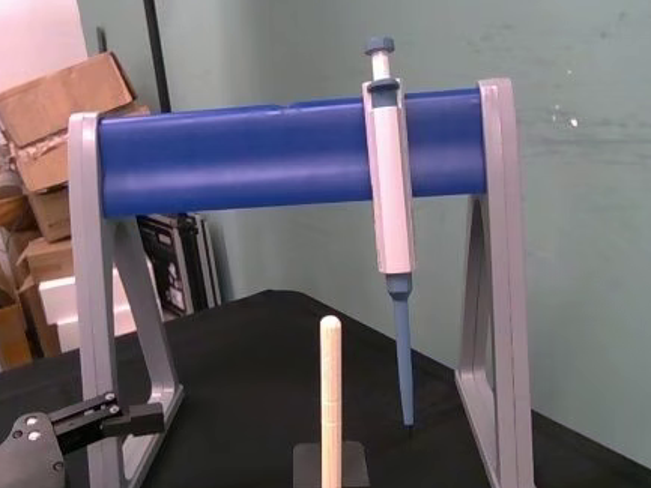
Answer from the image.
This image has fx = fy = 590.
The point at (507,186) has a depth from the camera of 381 mm.
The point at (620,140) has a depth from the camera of 671 mm.
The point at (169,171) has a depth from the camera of 394 mm.
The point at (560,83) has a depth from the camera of 711 mm.
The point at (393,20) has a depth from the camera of 907 mm.
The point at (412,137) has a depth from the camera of 387 mm.
